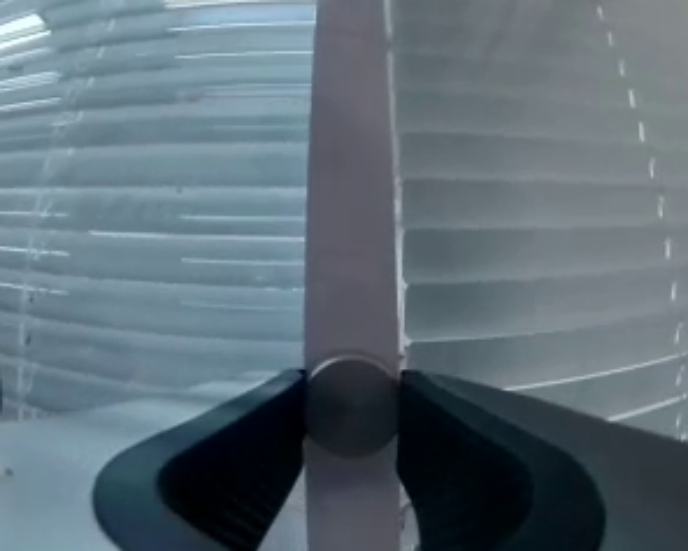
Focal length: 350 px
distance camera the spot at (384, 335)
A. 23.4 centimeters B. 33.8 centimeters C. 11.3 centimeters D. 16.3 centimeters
C. 11.3 centimeters
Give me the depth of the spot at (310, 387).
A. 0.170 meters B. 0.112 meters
B. 0.112 meters
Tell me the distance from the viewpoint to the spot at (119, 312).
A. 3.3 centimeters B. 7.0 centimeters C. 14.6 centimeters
C. 14.6 centimeters
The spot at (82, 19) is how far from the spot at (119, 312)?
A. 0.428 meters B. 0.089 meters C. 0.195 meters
C. 0.195 meters
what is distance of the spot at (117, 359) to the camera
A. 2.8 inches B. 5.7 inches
B. 5.7 inches
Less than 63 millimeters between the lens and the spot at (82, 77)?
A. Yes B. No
B. No
